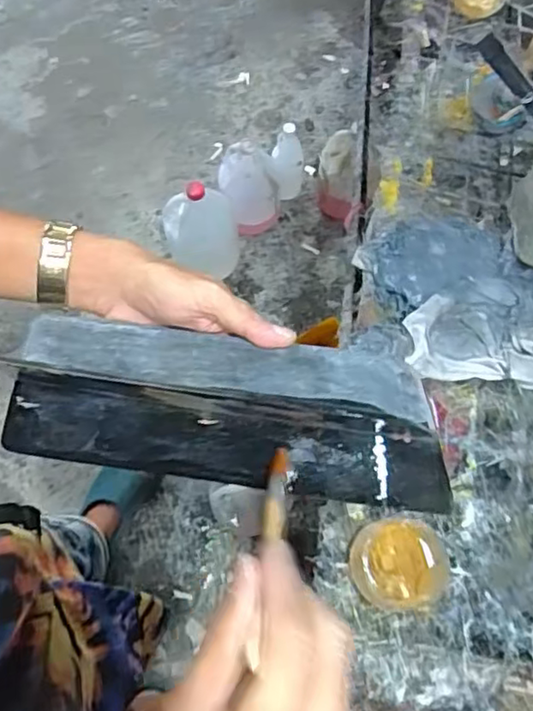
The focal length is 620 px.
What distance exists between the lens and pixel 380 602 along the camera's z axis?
0.630 metres

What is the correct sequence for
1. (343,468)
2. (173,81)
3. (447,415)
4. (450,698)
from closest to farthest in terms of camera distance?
(343,468)
(450,698)
(447,415)
(173,81)

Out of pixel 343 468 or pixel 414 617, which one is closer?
pixel 343 468

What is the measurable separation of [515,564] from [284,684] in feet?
1.637

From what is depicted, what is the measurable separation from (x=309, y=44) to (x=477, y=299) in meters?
1.358

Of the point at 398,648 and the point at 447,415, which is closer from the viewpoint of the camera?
the point at 398,648

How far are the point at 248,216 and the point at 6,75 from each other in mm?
866

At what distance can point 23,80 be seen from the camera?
167.5cm

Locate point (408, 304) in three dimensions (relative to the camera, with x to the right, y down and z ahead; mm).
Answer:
(163, -61, 705)

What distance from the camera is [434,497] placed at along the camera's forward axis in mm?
386

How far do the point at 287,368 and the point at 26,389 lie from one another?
169mm

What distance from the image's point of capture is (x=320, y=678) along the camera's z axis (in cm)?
25.0

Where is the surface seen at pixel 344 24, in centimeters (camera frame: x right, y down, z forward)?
(24.4, -102.6, 176.7)

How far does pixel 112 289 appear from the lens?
0.407m

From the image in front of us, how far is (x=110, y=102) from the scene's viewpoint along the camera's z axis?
166.5 centimetres

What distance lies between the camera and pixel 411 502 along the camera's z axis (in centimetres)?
37.3

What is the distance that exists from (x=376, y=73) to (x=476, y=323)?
123.6cm

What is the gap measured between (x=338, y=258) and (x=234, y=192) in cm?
31.8

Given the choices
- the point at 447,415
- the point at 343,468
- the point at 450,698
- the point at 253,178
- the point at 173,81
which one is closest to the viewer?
the point at 343,468

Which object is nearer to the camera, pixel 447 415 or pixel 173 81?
pixel 447 415

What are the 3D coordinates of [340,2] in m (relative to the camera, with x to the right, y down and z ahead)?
(0.238, -1.130, 1.812)

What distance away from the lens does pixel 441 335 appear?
710 millimetres

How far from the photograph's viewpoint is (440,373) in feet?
2.314
